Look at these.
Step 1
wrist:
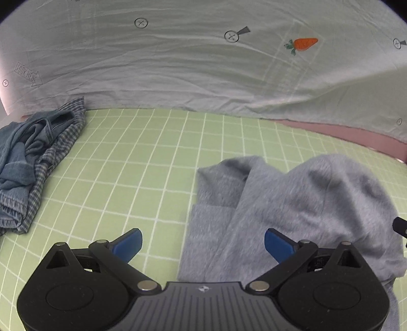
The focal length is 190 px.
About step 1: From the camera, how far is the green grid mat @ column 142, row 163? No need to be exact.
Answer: about 29 centimeters
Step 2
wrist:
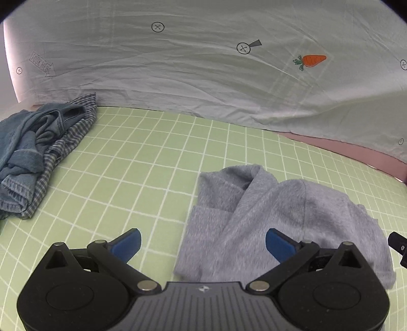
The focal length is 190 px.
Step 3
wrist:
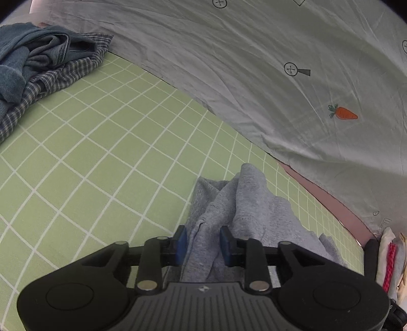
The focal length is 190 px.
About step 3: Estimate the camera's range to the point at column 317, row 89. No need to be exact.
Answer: about 28 centimeters
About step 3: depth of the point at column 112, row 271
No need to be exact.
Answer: about 7 centimeters
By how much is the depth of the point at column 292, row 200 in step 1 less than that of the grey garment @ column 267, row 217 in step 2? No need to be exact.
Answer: 5 centimeters
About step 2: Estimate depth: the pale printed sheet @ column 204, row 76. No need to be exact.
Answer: about 37 centimeters
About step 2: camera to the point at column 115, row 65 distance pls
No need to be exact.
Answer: about 37 centimeters
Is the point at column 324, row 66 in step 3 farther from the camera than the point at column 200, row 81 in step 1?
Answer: no
